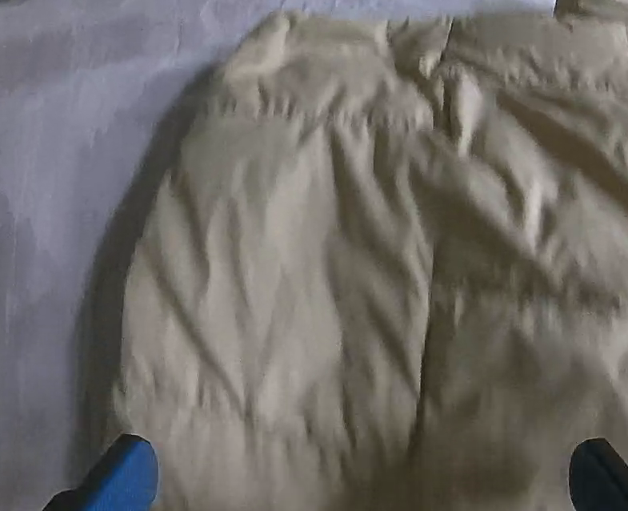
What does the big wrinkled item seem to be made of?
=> It seems to be made of soft, padded fabric.
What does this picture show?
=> A tan, padded garment with stitched seams and wrinkles lies on a greyish surface, with the tips of a gripper at the bottom corners.
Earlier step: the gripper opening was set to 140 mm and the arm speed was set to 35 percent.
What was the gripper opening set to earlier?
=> The gripper opening was set to 140 mm.
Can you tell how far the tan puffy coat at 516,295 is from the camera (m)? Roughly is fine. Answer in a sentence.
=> It's 0.14 m away.
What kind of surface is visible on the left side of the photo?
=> It is a plain, greyish surface with a slight purple tint.
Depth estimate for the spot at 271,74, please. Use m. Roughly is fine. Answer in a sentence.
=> Its depth is about 0.21 m.
